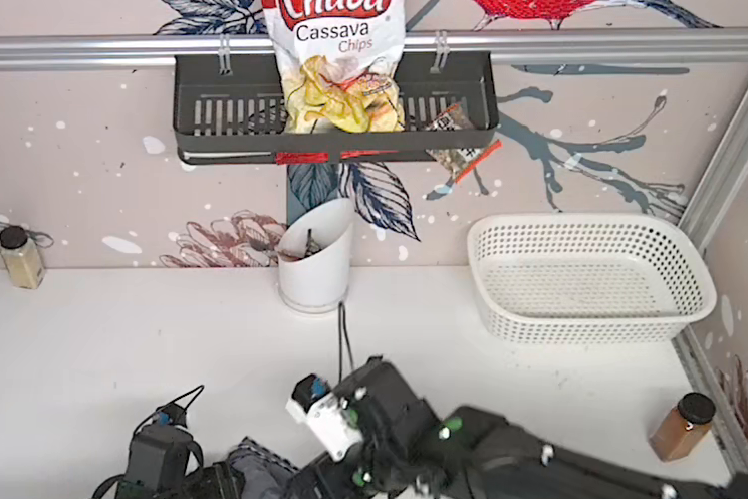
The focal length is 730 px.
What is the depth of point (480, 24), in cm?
97.2
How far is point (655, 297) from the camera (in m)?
1.203
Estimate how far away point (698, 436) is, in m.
0.966
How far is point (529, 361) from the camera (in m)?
1.111
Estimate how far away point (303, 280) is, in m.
1.124
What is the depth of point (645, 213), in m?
1.207
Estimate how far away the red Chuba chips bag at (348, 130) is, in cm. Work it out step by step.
Physical span ≈ 13.7 cm
Opposite edges: (292, 131), (403, 130)
Span in the image = sqrt((403 - 292)^2 + (131 - 130)^2) = 111 px
Distance from the camera = focal length * physical span / span in the image = 730 * 13.7 / 111 = 90.1 cm
